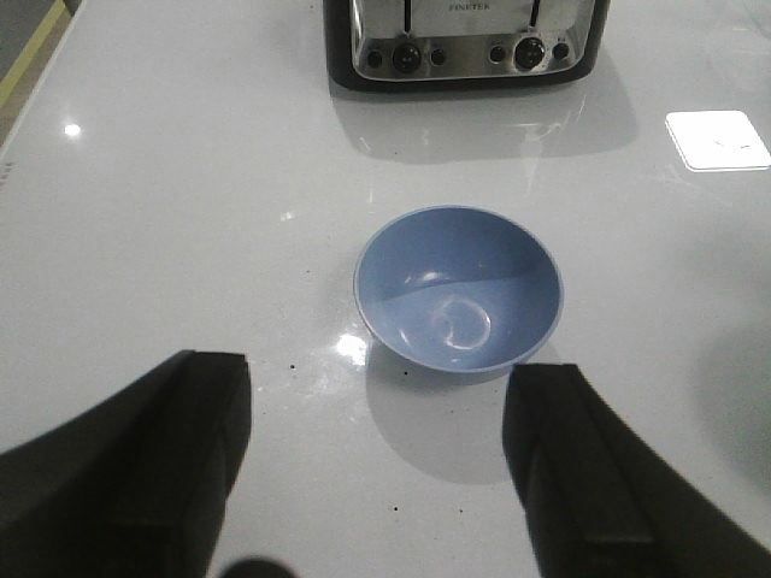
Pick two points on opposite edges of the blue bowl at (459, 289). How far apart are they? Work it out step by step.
True size ≈ 13.2 cm
Edges: (354, 289), (560, 289)
Size in the image = 560 - 354 = 206 px
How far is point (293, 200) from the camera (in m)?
0.506
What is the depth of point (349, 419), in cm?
38.1
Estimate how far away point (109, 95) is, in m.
0.603
